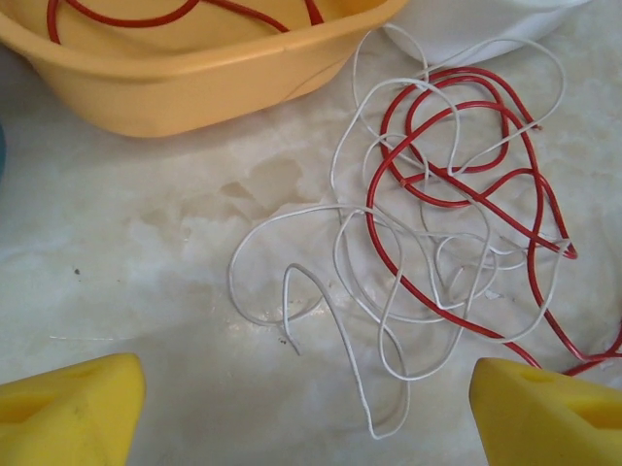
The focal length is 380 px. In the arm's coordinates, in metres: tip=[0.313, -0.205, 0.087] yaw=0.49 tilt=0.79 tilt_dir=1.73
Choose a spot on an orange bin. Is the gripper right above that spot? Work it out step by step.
Orange bin: pixel (206, 68)
Going straight down, the gripper lands at: (253, 363)
Gap right in the image ≈ -0.030 m
Gap up in the image ≈ 0.088 m
Image right, in the arm's axes = (cos(yaw), sin(yaw)) = (cos(0.49), sin(0.49)) = (0.882, 0.471)
Image up, in the arm's axes = (-sin(yaw), cos(yaw)) = (-0.471, 0.882)
Move = gap right × image right + gap up × image up = -0.030 × (0.882, 0.471) + 0.088 × (-0.471, 0.882) = (-0.068, 0.063) m
Target = tip + move = (0.313, -0.205) + (-0.068, 0.063) = (0.245, -0.142) m
Length of the move = √((-0.068)² + 0.063²) = 0.093 m
Lined up (within 0.02 m)? 0.093 ≥ 0.02, so no
